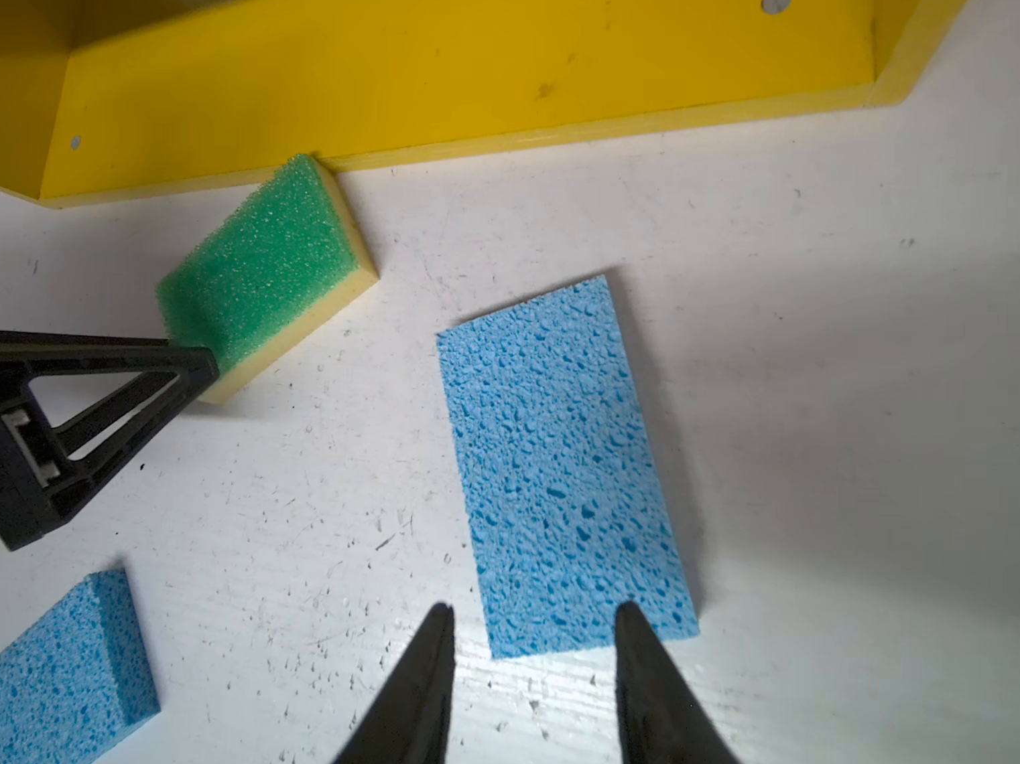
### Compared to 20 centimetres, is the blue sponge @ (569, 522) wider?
Nope

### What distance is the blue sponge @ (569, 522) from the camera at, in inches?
6.4 inches

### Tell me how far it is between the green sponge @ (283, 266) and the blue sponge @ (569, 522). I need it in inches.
6.9 inches

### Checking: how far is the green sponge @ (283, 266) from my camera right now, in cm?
21.9 centimetres

